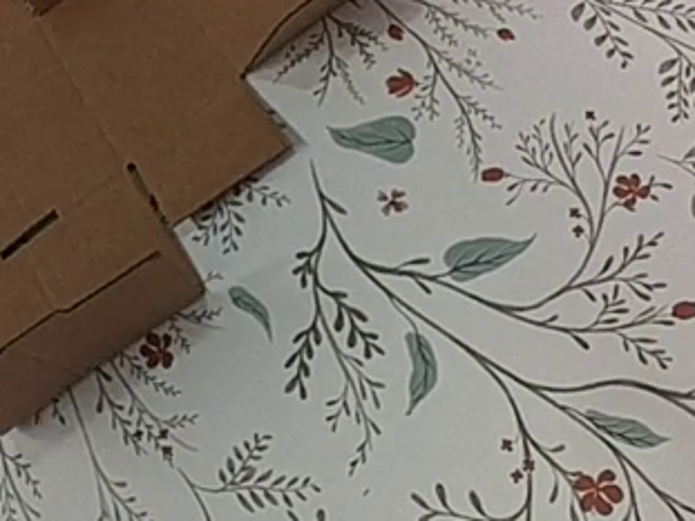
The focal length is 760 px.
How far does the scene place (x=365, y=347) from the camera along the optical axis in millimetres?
262

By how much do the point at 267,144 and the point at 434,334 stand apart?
98mm

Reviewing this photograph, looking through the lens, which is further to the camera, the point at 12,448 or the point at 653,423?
the point at 12,448

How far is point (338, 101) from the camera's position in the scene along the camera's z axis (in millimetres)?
293

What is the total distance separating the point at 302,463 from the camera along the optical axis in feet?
0.830

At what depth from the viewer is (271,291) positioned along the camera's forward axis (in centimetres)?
27.4

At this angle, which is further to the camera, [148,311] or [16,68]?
[16,68]

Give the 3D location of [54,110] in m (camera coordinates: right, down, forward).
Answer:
(-0.129, -0.066, 0.314)

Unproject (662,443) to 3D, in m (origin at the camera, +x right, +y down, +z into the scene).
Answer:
(0.105, 0.061, 0.234)

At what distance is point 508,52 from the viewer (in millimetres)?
287

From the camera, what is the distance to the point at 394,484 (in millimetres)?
246

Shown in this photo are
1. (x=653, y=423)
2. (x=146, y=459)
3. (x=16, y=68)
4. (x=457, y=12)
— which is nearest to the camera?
(x=653, y=423)

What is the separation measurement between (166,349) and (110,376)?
25 millimetres

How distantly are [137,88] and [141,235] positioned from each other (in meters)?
0.068

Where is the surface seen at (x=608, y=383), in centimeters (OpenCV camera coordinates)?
(8.8, 4.1, 24.3)

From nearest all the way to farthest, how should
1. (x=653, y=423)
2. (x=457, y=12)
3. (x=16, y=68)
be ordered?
(x=653, y=423), (x=457, y=12), (x=16, y=68)

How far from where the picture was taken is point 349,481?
0.816ft

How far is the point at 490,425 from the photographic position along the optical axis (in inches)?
9.68

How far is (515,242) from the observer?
0.264 m

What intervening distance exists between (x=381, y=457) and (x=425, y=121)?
12.4 centimetres

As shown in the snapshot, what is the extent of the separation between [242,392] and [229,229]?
62mm

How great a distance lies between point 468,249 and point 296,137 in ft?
0.263

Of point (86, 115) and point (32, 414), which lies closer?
point (32, 414)
